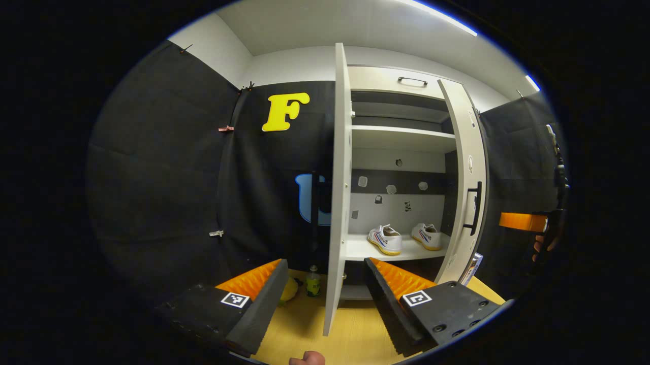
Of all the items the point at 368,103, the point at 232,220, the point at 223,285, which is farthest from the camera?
the point at 232,220

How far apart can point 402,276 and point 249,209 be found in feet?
3.135

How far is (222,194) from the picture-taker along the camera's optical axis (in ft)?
2.790

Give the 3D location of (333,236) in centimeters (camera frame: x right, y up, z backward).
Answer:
(1.1, -8.7, -21.7)

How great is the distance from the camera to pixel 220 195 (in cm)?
84.5

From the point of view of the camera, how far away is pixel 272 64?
97.4 cm

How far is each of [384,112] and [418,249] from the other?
64.7 cm

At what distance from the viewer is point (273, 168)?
916 mm

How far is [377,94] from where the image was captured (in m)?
0.476

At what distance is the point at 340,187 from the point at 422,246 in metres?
0.494

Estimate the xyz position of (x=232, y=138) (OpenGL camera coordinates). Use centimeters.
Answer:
(-61.2, 33.4, -91.7)

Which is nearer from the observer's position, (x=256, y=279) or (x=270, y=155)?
(x=256, y=279)

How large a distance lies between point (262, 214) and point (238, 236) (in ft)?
0.773

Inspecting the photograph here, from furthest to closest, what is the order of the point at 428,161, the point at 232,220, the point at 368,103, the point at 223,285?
the point at 232,220, the point at 428,161, the point at 368,103, the point at 223,285

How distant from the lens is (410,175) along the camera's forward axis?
688 millimetres

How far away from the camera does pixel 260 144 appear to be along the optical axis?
3.039 ft

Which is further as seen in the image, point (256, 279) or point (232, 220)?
point (232, 220)

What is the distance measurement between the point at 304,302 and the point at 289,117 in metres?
1.122

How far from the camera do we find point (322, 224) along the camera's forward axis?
894 mm

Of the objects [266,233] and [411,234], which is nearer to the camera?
[411,234]

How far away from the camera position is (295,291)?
0.531 m

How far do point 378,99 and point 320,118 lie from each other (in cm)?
45.9

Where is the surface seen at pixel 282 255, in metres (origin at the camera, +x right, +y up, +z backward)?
(-0.263, -0.511, -0.884)
